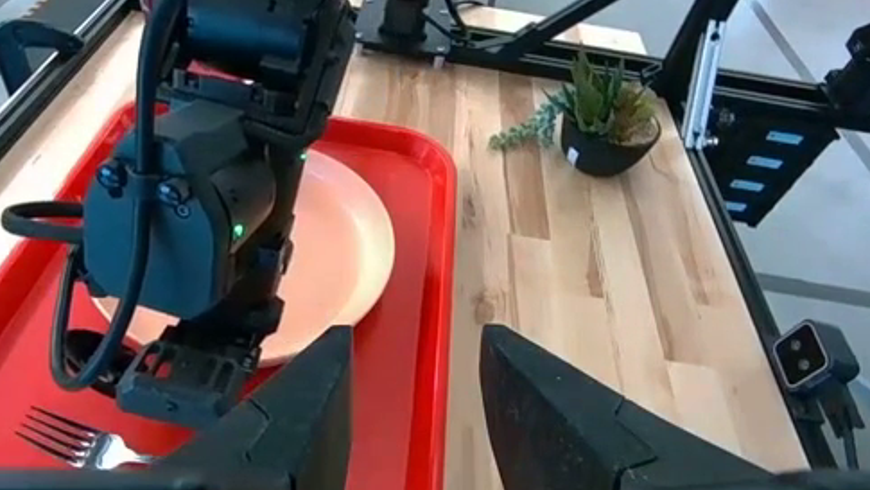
What is the up/down distance the TCP must travel in the tool frame to align with the fork at (90, 447)? In centimeters, please. Reply in plain English.

Jog 19.6 centimeters down.

Quick check: fingertips to the plate at (334, 282), along the approach axis, how far? In centimeters, please. Reply in plain English.

Roughly 35.8 centimeters ahead of the tips.

If you want to line up with the plate at (334, 282), is it a left or a right move? Reply in plain English.

Going by the photo, left.

what sideways move puts the gripper in line with the fork at (90, 447)? In centimeters, please. Reply in plain English.

About 19.6 centimeters to the left, I think.

how far do the fingers have to go forward to get to the fork at (90, 447)
In centimeters, please. Reply in plain English.

Close to 21.7 centimeters.

